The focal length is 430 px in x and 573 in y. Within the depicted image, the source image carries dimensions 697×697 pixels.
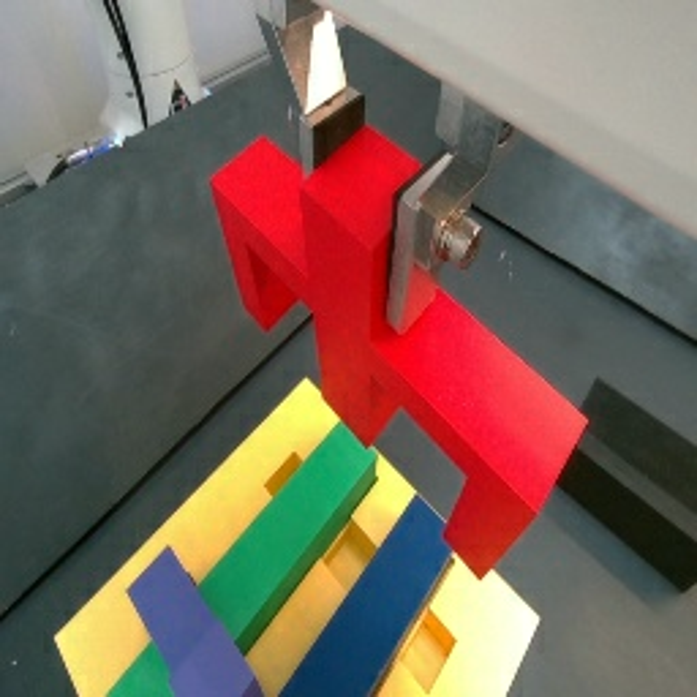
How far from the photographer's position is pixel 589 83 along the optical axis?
0.058m

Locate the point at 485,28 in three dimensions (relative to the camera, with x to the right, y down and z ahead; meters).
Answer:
(0.022, -0.037, 0.065)

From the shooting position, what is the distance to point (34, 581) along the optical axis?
0.344m

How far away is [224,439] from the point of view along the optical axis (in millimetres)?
423

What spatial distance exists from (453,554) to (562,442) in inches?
7.67

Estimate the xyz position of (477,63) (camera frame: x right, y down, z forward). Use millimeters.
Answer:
(22, -35, 69)

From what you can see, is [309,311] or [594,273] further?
[594,273]

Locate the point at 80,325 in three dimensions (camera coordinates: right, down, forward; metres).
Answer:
(-0.228, -0.017, 0.371)

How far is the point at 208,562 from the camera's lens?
30.6 cm

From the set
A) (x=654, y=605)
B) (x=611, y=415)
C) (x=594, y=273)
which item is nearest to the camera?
(x=654, y=605)

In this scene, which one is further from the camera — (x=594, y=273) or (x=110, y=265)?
(x=594, y=273)

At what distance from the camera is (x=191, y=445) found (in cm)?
42.0

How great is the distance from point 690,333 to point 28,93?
1.001 m

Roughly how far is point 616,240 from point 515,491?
0.510 meters

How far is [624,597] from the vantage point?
1.128 ft

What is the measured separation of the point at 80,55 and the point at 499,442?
898mm

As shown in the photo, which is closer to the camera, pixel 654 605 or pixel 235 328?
pixel 654 605

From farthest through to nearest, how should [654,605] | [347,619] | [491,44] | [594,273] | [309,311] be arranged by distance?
[594,273]
[309,311]
[654,605]
[347,619]
[491,44]

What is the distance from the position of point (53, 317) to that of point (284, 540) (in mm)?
249

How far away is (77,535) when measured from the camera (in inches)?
14.27

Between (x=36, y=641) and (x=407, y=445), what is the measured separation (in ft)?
1.083

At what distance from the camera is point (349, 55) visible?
0.540 m

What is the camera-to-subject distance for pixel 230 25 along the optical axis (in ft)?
3.030
